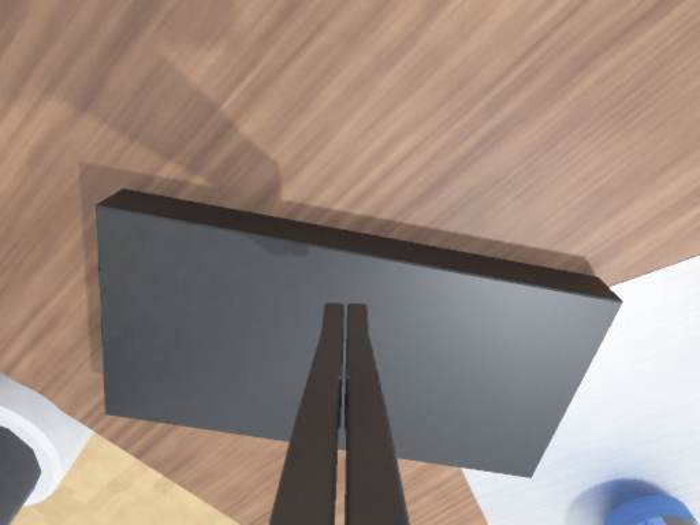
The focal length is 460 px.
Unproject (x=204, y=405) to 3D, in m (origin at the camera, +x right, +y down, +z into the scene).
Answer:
(-0.076, 0.075, 0.240)

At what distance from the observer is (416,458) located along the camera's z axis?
25.6cm

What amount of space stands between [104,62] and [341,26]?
0.102 meters

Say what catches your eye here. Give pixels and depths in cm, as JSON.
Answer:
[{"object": "box", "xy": [254, 324], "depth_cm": 21.9}]

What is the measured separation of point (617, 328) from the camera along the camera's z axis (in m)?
0.249

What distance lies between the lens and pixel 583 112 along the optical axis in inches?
7.96

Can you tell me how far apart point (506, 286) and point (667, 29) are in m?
0.123

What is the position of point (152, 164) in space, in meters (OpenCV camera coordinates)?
(-0.092, -0.046, 0.214)

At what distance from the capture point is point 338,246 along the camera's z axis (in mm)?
205

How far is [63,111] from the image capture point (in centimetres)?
20.4

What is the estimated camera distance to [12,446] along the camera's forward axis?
0.255 meters

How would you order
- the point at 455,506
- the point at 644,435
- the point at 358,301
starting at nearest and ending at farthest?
the point at 358,301 < the point at 644,435 < the point at 455,506

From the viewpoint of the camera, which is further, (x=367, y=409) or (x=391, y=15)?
(x=391, y=15)

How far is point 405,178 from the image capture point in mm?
215

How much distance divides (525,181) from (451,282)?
6.0 cm

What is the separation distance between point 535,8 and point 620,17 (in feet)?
0.115

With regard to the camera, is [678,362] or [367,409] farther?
[678,362]

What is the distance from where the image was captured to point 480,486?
303mm
